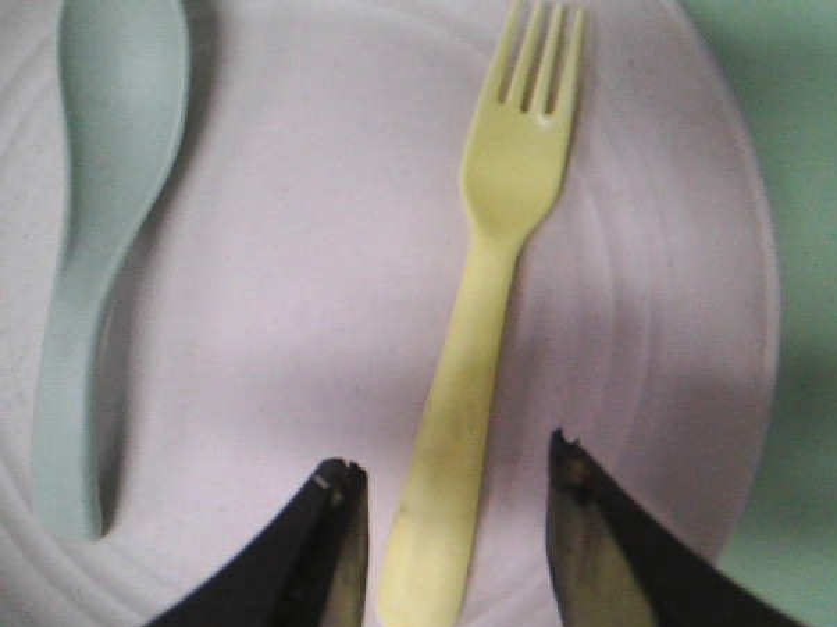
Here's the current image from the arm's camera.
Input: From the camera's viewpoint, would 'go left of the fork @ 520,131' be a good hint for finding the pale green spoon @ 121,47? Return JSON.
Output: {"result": "yes"}
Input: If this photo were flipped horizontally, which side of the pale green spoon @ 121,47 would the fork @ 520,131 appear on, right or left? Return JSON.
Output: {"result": "left"}
